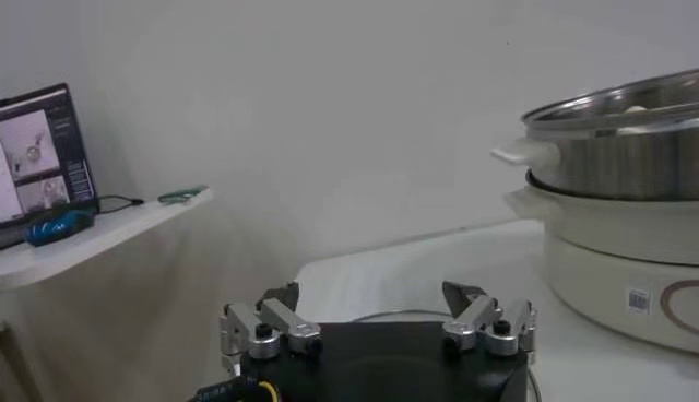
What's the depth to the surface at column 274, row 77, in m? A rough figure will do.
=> 0.70
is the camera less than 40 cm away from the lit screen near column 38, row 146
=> no
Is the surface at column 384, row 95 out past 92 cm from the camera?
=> no
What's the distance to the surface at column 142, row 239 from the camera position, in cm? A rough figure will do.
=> 83
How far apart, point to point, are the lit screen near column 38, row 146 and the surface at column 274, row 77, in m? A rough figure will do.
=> 0.48
